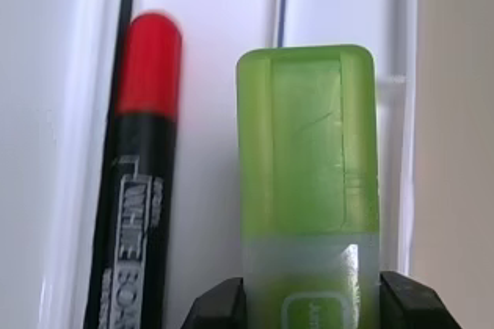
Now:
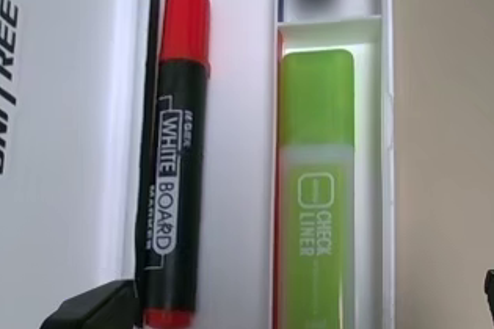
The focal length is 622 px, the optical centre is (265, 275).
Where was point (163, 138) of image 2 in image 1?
[125, 214]
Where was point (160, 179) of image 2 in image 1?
[119, 267]
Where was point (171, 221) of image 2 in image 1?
[133, 323]
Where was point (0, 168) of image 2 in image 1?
out of view
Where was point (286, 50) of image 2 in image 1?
hidden
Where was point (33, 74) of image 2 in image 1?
out of view
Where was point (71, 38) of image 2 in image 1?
[11, 81]
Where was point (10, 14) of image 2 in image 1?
out of view
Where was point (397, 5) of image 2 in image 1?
[420, 62]
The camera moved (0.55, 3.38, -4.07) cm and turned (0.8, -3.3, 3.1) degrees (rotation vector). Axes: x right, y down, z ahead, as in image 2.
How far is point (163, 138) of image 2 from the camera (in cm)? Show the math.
In image 1: (125, 214)
Lens distortion: small
With the camera's turn undone = (125, 214) rotated by (-0.8, 3.3, -3.1) degrees = (160, 230)
Shift in y = 230 − 138 = 92 px
Pixels from centre = 230 − 275 = -45 px
Depth = (focal length × move down − pixels from centre × move ahead) ÷ shift = (622 × 3.38 − (-45) × (-4.07)) ÷ 92 = (2102.36 − 183.15) ÷ 92 = 1919.21 ÷ 92 = 20.9 cm
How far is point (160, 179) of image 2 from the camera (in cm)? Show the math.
In image 1: (119, 267)
Lens distortion: small
With the camera's turn undone = (119, 267) rotated by (-0.8, 3.3, -3.1) degrees = (156, 283)
Shift in y = 283 − 179 = 104 px
Pixels from centre = 283 − 275 = 8 px
Depth = (focal length × move down − pixels from centre × move ahead) ÷ shift = (622 × 3.38 − 8 × (-4.07)) ÷ 104 = (2102.36 − (-32.56)) ÷ 104 = 2134.92 ÷ 104 = 20.5 cm
